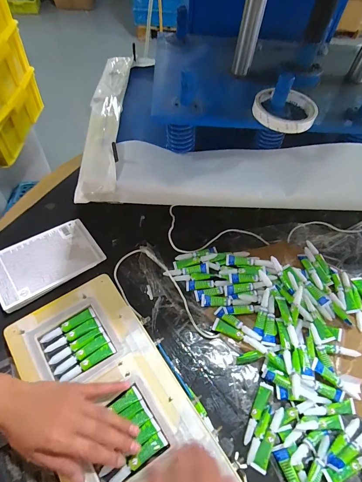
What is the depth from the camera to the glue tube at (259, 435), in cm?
38.6
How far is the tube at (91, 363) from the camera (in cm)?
39.8
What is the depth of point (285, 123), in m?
0.40
